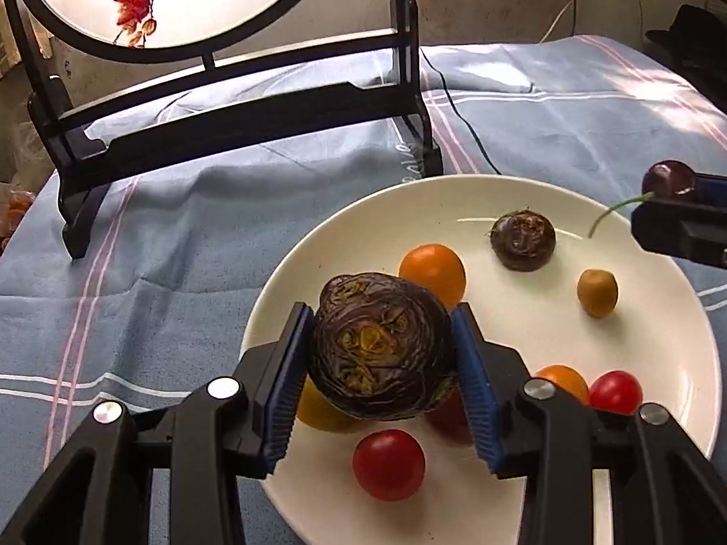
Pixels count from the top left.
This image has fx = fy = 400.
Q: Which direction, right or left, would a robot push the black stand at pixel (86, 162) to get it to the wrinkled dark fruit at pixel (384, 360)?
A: right
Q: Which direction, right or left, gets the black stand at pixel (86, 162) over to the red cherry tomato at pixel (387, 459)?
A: right
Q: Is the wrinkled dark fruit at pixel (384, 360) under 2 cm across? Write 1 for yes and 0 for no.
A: 0
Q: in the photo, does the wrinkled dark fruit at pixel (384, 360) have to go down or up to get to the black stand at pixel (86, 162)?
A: up
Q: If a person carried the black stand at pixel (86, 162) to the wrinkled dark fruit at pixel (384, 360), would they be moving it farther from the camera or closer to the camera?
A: closer
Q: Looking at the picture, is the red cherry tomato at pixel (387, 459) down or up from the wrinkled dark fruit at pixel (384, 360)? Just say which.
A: down
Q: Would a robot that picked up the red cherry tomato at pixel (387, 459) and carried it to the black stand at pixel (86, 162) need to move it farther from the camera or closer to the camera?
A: farther
